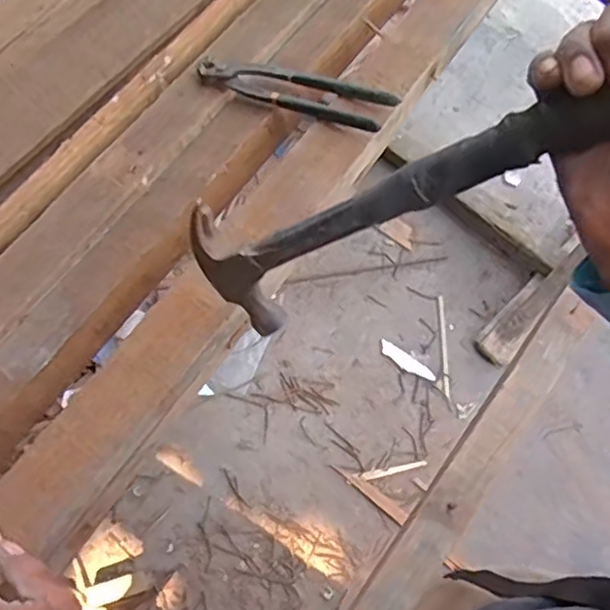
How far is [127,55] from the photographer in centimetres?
64.6

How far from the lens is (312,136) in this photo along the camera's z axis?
0.643m

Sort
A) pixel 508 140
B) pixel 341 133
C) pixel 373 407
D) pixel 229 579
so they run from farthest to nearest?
pixel 373 407
pixel 229 579
pixel 341 133
pixel 508 140

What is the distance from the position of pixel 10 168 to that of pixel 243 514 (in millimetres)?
894

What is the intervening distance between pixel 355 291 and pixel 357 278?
3.2 cm

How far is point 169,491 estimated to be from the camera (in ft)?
4.290

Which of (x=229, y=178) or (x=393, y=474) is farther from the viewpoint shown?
(x=393, y=474)

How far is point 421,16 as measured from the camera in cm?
71.3

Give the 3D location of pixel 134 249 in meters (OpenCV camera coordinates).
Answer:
(-0.161, -0.052, 0.620)

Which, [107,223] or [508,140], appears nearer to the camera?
[508,140]

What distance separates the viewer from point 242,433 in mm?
1371

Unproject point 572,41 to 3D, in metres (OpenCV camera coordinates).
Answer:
(0.124, -0.122, 0.304)

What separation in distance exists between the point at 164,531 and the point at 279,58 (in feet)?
3.021

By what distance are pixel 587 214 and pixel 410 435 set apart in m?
1.122

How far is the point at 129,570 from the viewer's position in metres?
1.239

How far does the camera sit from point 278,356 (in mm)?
1442

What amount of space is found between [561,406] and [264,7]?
1.063 metres

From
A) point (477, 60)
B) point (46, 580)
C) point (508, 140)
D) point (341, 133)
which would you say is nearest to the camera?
point (508, 140)

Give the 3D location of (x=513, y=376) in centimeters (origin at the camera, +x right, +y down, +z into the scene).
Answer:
(18.9, 6.5, 59.2)

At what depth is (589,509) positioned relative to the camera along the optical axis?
4.431 ft

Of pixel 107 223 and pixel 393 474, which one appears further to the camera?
pixel 393 474

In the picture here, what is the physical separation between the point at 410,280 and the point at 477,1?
2.900 feet

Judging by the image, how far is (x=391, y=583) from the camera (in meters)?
0.513
